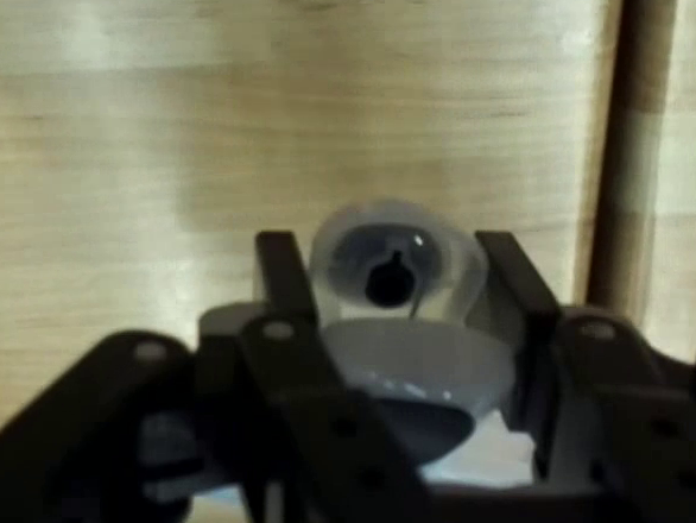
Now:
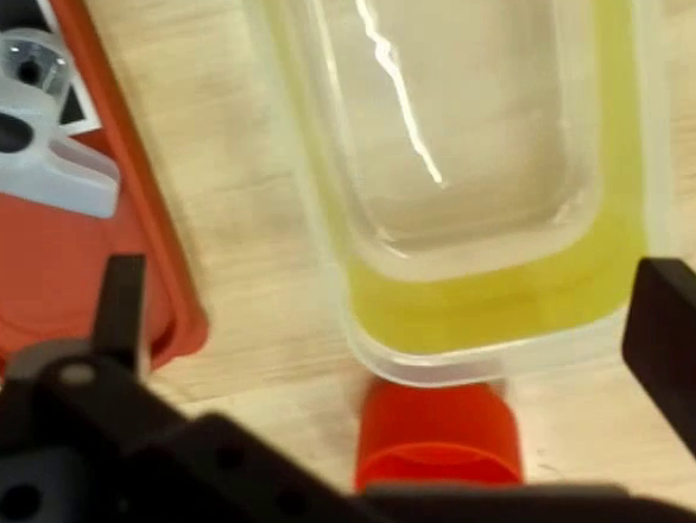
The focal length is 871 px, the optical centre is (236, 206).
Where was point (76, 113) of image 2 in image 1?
out of view
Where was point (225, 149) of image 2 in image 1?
out of view
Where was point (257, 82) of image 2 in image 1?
out of view
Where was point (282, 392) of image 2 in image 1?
out of view
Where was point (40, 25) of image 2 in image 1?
out of view
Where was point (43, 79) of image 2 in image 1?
out of view
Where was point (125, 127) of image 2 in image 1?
out of view
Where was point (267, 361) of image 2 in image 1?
out of view
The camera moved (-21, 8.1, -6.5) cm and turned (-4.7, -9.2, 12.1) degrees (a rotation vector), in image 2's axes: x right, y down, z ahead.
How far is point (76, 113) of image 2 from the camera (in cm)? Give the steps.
Match in image 1: out of view, so can't triangulate
Depth ≈ 34.8 cm
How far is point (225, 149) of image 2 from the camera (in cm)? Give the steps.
Match in image 1: out of view, so can't triangulate
Depth ≈ 35.5 cm
